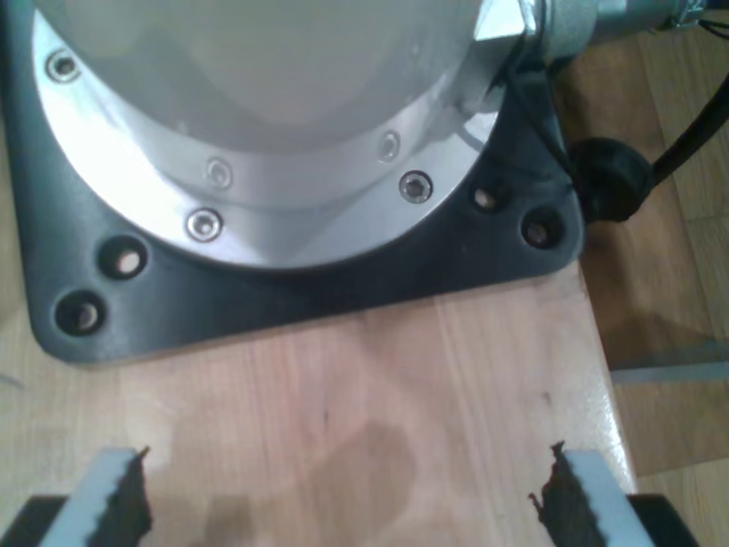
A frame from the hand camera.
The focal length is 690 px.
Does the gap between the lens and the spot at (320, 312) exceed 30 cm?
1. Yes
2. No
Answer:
2. No
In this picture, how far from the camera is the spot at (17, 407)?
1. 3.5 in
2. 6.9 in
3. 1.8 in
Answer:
2. 6.9 in
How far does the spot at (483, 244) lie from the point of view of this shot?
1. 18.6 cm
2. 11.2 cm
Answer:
1. 18.6 cm
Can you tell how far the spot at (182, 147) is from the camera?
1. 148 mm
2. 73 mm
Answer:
1. 148 mm
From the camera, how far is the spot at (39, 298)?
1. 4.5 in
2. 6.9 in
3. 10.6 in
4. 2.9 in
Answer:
2. 6.9 in
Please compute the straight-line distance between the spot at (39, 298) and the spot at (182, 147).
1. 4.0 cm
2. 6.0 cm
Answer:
2. 6.0 cm
